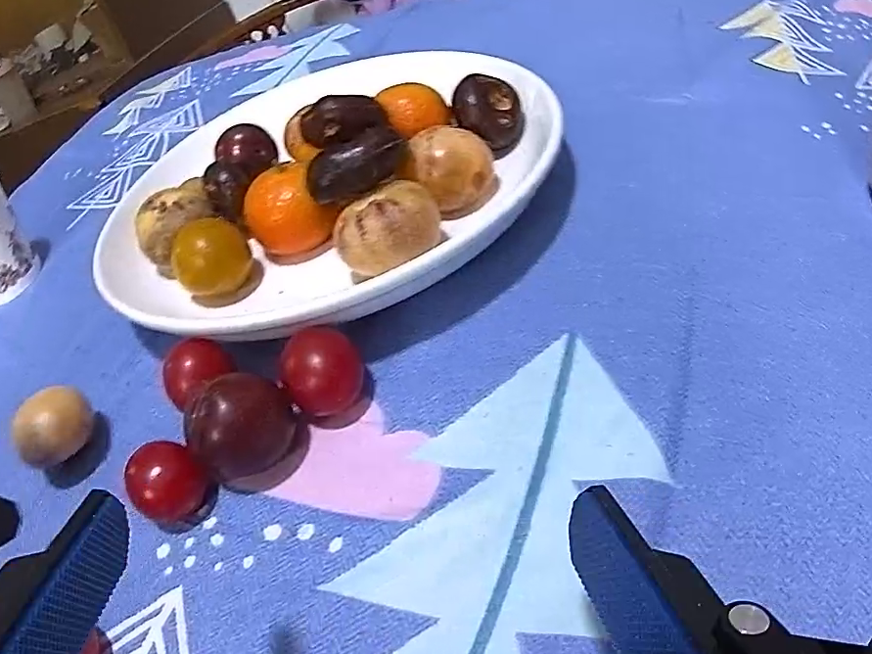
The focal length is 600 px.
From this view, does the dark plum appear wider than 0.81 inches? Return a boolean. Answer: true
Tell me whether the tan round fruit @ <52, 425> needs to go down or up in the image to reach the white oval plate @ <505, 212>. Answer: up
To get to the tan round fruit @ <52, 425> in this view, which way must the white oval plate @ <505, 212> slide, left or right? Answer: left
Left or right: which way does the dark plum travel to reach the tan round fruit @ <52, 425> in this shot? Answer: left
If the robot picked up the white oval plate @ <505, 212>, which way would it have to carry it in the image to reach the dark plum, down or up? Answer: down
